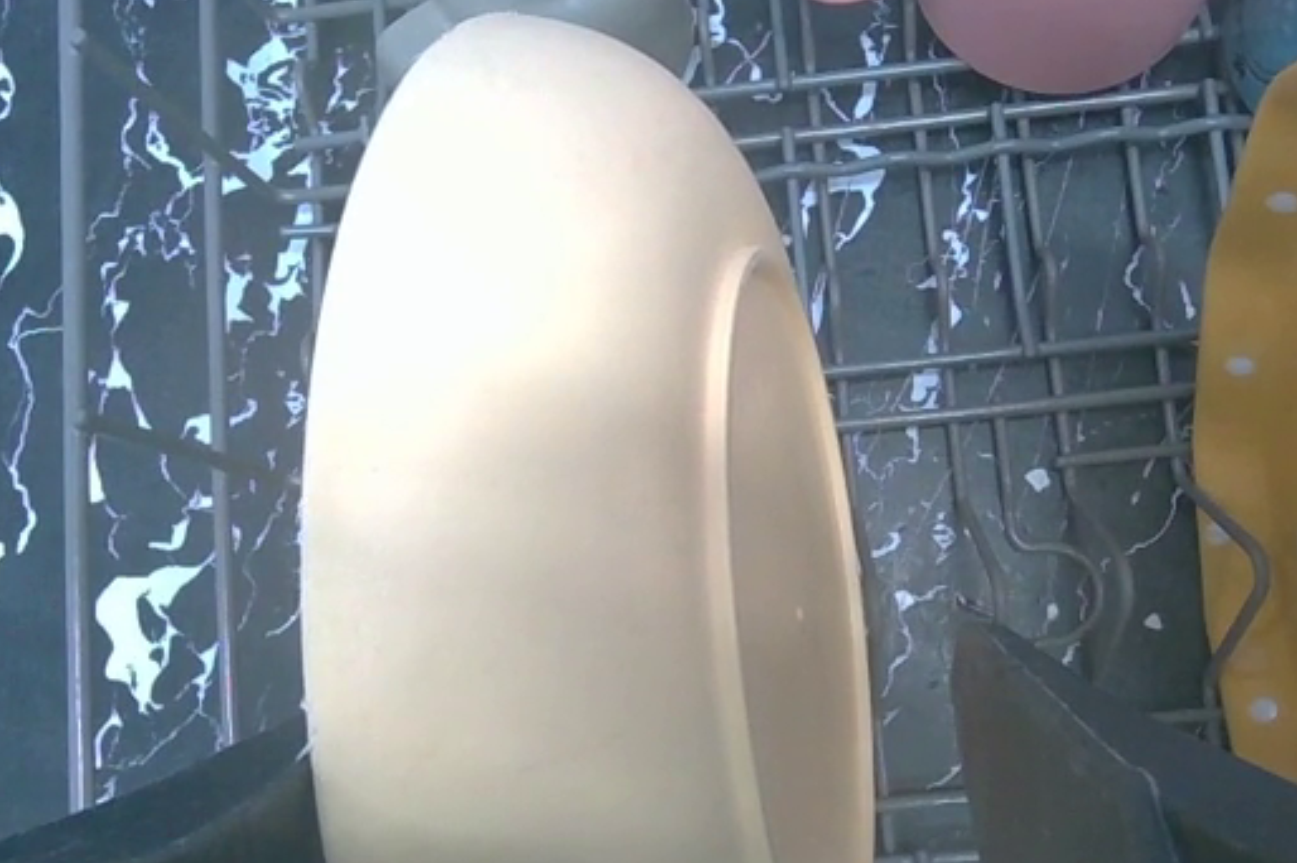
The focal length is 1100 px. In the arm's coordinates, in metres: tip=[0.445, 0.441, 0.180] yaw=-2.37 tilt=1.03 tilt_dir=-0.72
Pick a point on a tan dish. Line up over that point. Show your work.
Tan dish: pixel (586, 614)
Where the gripper would land: (720, 645)
Error right in the picture ~ -0.004 m
Error up in the picture ~ 0.001 m
Picture right, in the arm's axes = (cos(yaw), sin(yaw)) = (cos(-2.37), sin(-2.37)) = (-0.717, -0.697)
Picture up, in the arm's axes = (-sin(yaw), cos(yaw)) = (0.697, -0.717)
Move = error right * picture right + error up * picture up = -0.004 * (-0.717, -0.697) + 0.001 * (0.697, -0.717) = (0.004, 0.002) m
New position = tip + move = (0.445, 0.441) + (0.004, 0.002) = (0.449, 0.443) m
Distance to move = sqrt(0.004**2 + 0.002**2) = 0.004 m
Already lined up (within 0.02 m)? 0.004 < 0.02, so yes
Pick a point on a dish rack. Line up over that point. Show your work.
Dish rack: pixel (995, 215)
Where the gripper would land: (720, 645)
Error right in the picture ~ 0.059 m
Error up in the picture ~ 0.122 m
Picture right, in the arm's axes = (cos(yaw), sin(yaw)) = (cos(-2.37), sin(-2.37)) = (-0.717, -0.697)
Picture up, in the arm's axes = (-sin(yaw), cos(yaw)) = (0.697, -0.717)
Move = error right * picture right + error up * picture up = 0.059 * (-0.717, -0.697) + 0.122 * (0.697, -0.717) = (0.043, -0.129) m
New position = tip + move = (0.445, 0.441) + (0.043, -0.129) = (0.488, 0.312) m
Distance to move = sqrt(0.043**2 + (-0.129)**2) = 0.136 m
Already lined up (within 0.02 m)? 0.136 >= 0.02, so no
